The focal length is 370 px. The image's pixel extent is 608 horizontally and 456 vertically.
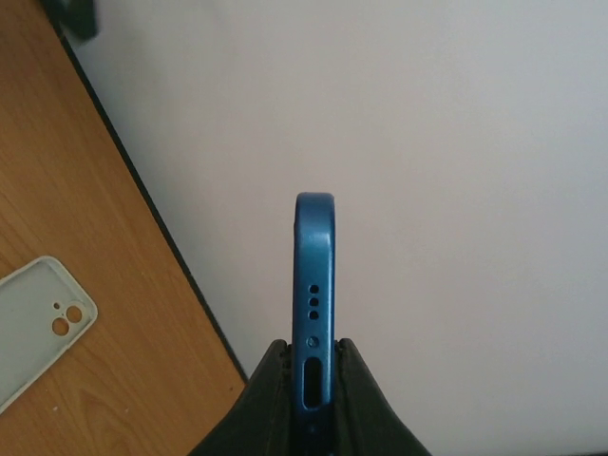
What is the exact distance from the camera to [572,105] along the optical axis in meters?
0.354

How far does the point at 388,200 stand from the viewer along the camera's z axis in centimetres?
42.9

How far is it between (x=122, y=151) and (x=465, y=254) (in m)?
0.451

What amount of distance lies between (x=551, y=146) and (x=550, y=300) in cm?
17.3

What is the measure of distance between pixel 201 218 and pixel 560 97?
1.400 feet

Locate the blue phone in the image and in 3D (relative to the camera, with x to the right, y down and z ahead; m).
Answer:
(314,285), at (0.002, 0.012, 0.075)

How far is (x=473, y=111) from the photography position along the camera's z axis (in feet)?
1.241

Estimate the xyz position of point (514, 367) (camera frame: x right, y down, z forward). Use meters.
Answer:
(0.258, 0.173, 0.451)

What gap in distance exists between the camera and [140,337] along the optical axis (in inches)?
15.58

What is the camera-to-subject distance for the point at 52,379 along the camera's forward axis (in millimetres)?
304

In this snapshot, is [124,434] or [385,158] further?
[385,158]

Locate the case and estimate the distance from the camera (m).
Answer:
(38, 323), 0.306 m

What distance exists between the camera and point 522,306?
0.426 m

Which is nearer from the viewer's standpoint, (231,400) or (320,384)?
(320,384)

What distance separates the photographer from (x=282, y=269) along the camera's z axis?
1.614ft

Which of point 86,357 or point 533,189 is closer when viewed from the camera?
point 86,357

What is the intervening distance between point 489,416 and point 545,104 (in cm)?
38.7

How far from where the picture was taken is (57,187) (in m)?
0.371

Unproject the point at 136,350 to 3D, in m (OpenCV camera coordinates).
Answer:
(-0.175, 0.129, 0.386)
